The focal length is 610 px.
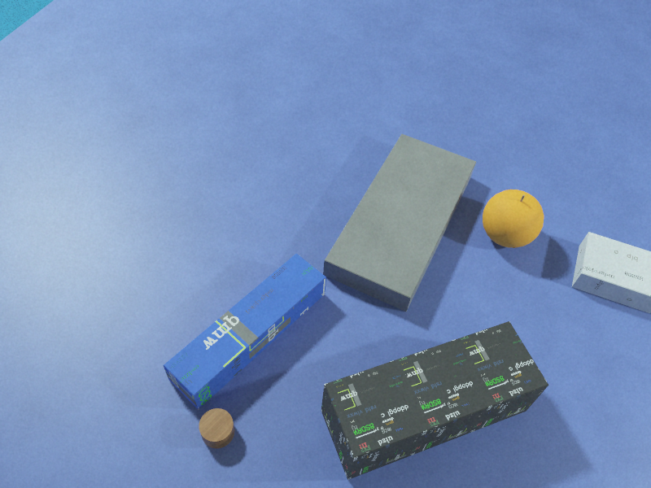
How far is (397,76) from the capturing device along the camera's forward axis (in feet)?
3.01

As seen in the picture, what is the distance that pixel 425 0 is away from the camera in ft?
3.41

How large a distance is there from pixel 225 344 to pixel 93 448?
0.508ft

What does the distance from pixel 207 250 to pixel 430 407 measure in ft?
1.05

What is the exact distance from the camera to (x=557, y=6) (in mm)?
1049

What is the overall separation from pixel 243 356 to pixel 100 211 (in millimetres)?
278

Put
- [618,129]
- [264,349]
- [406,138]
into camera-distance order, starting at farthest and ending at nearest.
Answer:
[618,129], [406,138], [264,349]

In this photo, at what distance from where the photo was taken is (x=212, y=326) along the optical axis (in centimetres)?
61.7

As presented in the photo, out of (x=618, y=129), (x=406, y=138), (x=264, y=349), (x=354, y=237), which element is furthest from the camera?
(x=618, y=129)

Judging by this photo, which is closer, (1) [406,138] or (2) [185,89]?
(1) [406,138]

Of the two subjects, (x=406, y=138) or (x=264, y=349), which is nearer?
(x=264, y=349)

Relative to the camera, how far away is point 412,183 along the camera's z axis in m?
0.75

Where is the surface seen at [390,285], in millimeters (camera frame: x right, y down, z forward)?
(70, 46, 662)

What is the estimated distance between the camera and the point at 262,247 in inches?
28.42

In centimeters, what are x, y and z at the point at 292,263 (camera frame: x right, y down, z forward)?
(-3.6, 2.2, 66.6)

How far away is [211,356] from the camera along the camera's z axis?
23.53 inches

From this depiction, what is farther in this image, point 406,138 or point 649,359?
point 406,138

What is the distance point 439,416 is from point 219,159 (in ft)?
1.45

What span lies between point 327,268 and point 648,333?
365 mm

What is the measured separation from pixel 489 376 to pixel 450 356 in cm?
3.9

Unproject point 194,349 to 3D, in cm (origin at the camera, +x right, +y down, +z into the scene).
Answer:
(-13.0, 10.4, 60.1)

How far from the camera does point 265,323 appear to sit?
62.2 centimetres

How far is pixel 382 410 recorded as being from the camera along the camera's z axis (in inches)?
21.31
